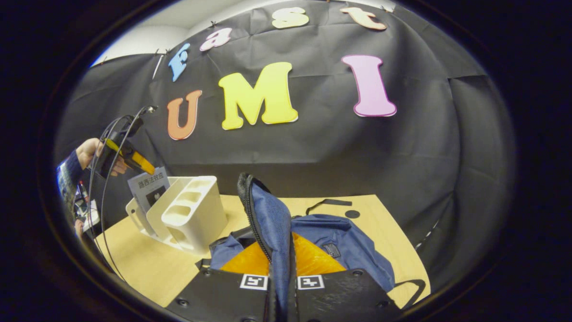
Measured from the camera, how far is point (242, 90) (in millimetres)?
615

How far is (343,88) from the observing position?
1.623 feet

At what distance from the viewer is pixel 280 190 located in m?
0.666

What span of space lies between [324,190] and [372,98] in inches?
17.54

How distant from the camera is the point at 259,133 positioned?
63.0 centimetres

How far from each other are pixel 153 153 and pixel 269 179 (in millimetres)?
947

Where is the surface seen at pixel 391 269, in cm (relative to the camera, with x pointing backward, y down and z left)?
(-18.1, 23.0, -21.3)

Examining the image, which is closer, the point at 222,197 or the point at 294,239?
the point at 294,239

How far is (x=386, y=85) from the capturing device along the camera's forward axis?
0.427m

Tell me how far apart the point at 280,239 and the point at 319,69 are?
2.103 feet

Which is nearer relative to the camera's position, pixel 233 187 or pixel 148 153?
pixel 233 187

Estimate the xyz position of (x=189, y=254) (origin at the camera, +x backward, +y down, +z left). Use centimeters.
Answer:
(-30.3, 28.7, 27.2)

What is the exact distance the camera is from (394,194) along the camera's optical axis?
0.542 m

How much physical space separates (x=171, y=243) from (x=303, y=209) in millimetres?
493

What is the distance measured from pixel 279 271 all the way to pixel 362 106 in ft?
1.872

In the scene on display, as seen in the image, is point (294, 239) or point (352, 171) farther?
point (352, 171)

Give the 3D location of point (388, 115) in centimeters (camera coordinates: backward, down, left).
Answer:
(-44.9, -19.2, -35.5)

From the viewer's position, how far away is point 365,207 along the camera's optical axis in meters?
0.521

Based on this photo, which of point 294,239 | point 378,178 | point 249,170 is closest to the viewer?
point 294,239

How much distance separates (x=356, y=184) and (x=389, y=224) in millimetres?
237

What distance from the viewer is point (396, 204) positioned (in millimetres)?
543

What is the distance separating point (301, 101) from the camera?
0.559m

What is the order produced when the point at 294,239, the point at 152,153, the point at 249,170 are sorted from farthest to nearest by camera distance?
the point at 152,153 → the point at 249,170 → the point at 294,239
